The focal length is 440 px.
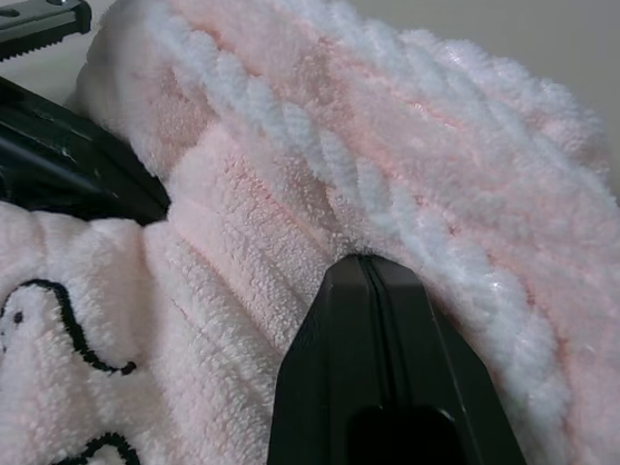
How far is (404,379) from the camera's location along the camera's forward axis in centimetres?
6.1

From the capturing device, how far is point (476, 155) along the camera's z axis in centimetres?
7.8

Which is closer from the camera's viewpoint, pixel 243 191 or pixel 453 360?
pixel 453 360

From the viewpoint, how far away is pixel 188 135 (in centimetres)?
10.6

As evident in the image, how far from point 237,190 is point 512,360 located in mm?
62

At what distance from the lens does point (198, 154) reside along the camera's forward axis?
0.103m

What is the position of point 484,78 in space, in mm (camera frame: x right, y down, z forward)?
(35, -31, 86)

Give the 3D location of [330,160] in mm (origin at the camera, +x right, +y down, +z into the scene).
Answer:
(4, -14, 86)

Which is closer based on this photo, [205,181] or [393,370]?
[393,370]

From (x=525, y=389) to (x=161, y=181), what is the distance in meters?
0.092

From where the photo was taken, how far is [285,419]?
0.199ft

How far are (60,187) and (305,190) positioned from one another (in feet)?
0.212

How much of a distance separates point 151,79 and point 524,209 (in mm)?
86

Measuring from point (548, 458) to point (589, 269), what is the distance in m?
0.030

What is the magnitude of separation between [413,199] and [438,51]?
0.109 feet

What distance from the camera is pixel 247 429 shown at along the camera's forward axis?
2.85 inches

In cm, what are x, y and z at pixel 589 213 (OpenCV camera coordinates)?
(4.6, -0.3, 7.1)

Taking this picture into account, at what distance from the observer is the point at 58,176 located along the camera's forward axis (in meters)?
0.108

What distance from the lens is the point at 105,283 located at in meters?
0.084

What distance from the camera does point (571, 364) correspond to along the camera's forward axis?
0.070 meters

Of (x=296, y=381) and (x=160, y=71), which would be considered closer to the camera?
(x=296, y=381)
